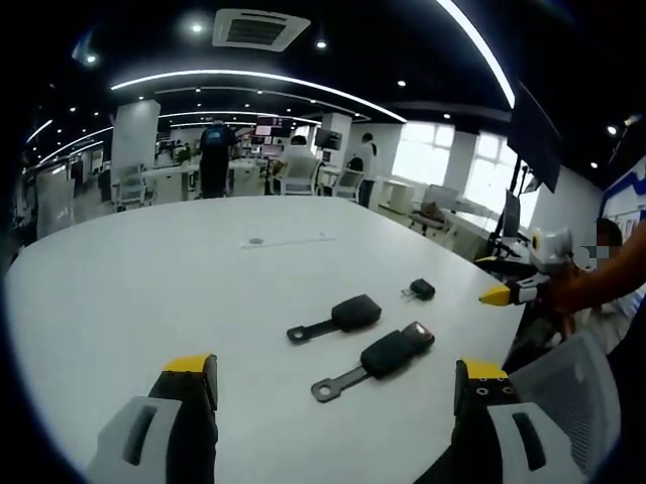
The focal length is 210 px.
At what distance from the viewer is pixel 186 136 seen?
4347 mm

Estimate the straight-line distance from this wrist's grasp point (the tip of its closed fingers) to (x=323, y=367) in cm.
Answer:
16.6

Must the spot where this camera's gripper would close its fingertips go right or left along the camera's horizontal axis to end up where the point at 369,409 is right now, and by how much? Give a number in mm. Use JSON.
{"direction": "right", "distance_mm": 40}

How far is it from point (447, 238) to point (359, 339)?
7.612 feet

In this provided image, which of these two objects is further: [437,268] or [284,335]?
[437,268]

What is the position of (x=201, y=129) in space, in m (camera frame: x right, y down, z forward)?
(-3.835, -3.828, 4.494)

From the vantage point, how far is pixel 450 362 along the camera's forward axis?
28.7 centimetres

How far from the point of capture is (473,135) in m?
3.357

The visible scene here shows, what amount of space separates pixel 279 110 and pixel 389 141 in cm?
354.9

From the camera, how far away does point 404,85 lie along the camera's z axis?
10.958 feet

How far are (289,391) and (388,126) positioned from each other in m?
6.528

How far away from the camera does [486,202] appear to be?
3.504 metres

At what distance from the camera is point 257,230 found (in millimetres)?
626

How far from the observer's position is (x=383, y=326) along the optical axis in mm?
350

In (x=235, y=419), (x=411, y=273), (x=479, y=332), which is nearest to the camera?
(x=235, y=419)

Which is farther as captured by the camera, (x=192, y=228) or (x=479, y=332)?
(x=192, y=228)

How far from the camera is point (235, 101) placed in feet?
14.154

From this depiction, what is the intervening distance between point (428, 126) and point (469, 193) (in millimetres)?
2007

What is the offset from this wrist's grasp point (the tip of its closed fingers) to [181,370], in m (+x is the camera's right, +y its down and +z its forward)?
(-0.075, -0.007, -0.043)

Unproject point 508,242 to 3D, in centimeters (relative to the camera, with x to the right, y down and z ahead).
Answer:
(85.1, -9.0, 78.7)

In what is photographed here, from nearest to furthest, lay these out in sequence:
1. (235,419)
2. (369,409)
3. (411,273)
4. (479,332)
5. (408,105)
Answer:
1. (235,419)
2. (369,409)
3. (479,332)
4. (411,273)
5. (408,105)

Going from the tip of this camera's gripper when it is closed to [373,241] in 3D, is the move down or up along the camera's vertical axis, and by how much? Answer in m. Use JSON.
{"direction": "up", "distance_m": 0.124}

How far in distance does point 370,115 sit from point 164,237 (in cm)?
658.3

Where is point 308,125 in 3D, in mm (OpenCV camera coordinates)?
(-788, -4294, 5794)

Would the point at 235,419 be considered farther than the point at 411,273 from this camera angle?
No

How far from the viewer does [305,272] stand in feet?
1.508

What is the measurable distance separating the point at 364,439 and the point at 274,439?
0.319 feet
